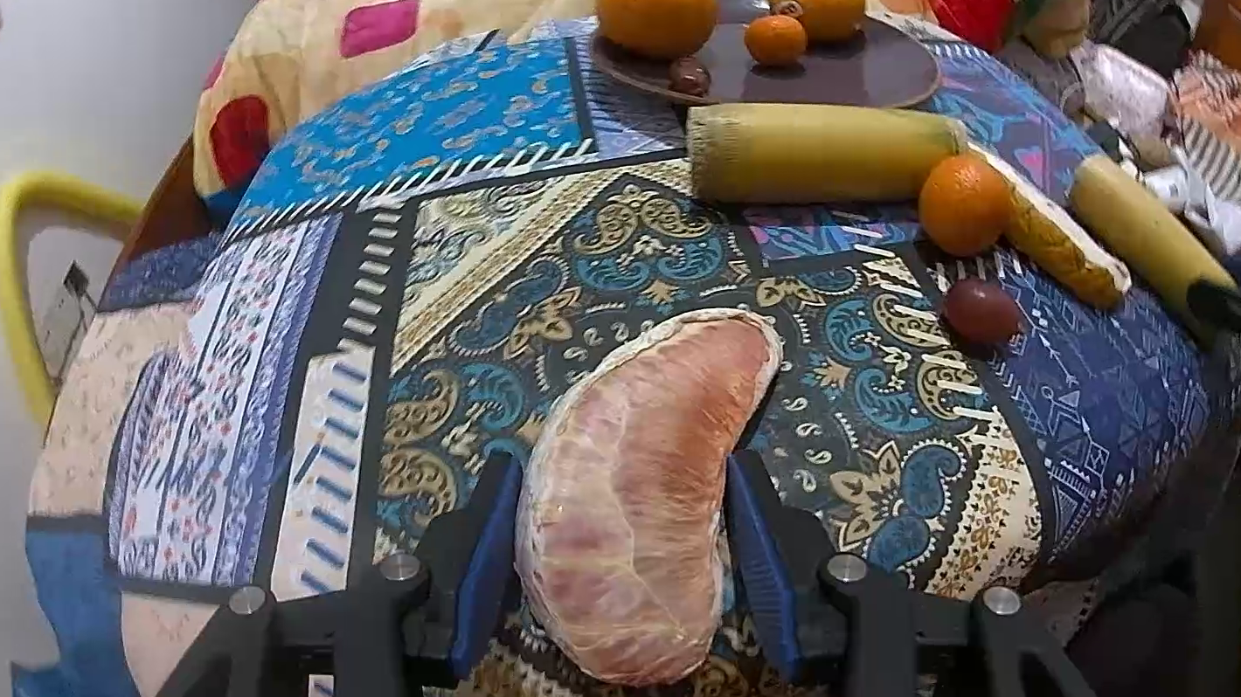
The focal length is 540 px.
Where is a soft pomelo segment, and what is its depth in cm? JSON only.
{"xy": [645, 483], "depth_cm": 10.5}
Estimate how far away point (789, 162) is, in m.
0.173
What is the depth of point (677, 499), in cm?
10.6
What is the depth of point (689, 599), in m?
0.095
